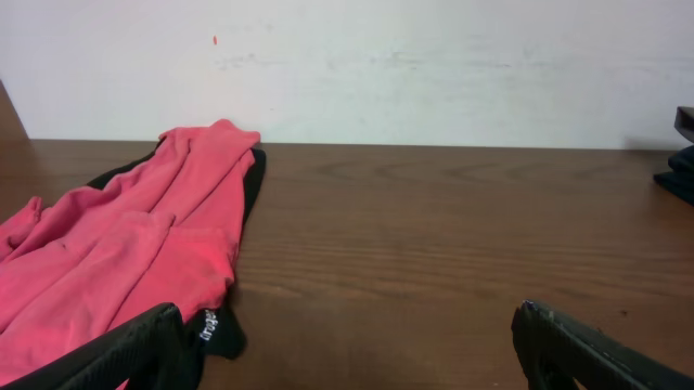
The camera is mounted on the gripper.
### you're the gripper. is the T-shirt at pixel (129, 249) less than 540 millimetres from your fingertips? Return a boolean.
true

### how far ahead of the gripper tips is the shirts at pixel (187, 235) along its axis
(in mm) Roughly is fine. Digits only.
226

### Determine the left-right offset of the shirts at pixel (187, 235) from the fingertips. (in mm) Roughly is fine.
162 to the left

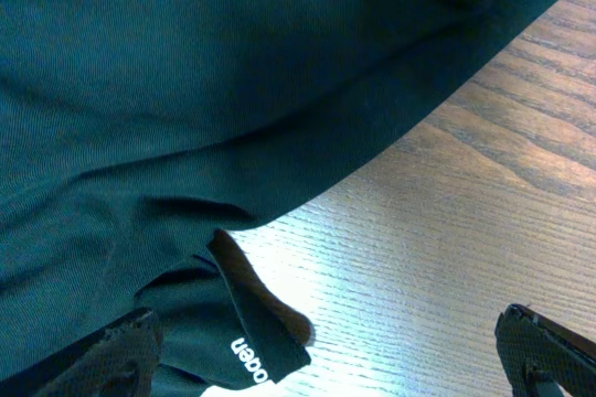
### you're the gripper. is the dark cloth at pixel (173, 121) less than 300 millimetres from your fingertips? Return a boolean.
true

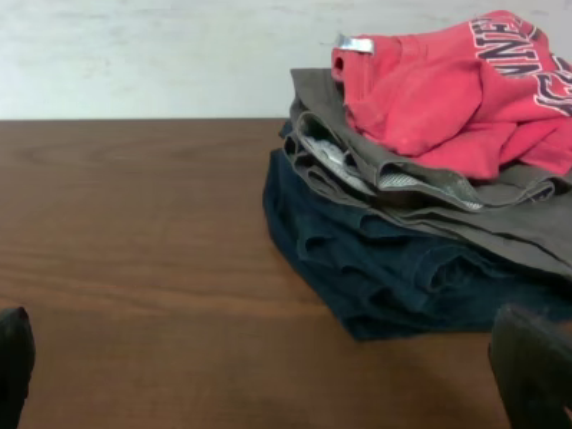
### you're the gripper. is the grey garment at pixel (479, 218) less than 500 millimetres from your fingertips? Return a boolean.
true

